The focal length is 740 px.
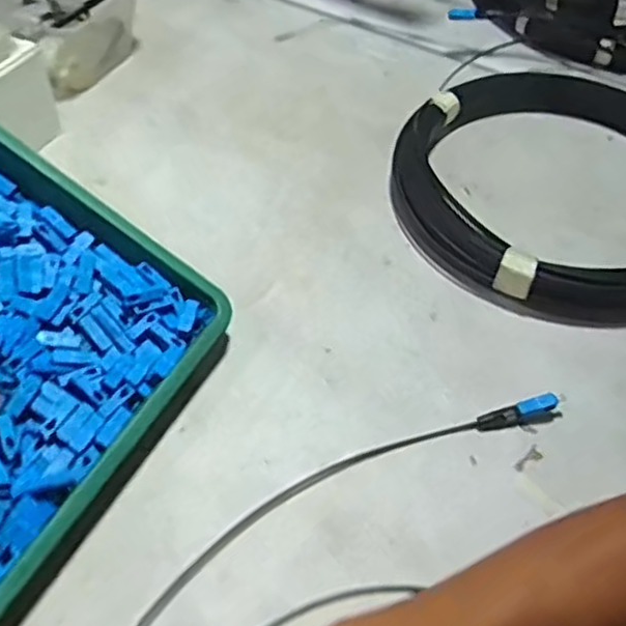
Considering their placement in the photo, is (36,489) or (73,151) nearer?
(36,489)

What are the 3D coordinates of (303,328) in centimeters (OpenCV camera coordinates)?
(-0.6, 1.0, 52.7)

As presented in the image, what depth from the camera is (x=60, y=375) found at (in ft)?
1.493

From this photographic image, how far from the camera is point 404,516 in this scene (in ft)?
1.441

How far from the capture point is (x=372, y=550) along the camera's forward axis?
42.7cm

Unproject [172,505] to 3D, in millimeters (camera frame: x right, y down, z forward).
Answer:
(-80, 111, 441)

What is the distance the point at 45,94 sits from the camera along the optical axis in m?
0.618

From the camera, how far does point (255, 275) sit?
0.557m

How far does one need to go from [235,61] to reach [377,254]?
0.287m

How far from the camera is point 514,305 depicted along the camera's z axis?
0.537 metres

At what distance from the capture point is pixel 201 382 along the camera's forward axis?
49.5cm

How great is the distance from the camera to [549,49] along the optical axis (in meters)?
0.757

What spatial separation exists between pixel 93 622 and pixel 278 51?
1.828 ft

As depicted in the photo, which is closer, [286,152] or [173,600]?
[173,600]

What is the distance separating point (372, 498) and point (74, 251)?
9.77 inches

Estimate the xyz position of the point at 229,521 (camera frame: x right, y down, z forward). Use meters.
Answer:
(-0.047, 0.119, 0.434)

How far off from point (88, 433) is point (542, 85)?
0.509m

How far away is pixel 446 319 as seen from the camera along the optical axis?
1.739 ft

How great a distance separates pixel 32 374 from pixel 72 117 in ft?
0.988

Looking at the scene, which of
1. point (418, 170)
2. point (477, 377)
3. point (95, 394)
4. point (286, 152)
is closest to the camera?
point (95, 394)

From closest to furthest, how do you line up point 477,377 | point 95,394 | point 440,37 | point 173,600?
1. point 173,600
2. point 95,394
3. point 477,377
4. point 440,37

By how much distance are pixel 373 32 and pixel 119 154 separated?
12.55 inches

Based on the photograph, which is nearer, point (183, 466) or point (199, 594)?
point (199, 594)
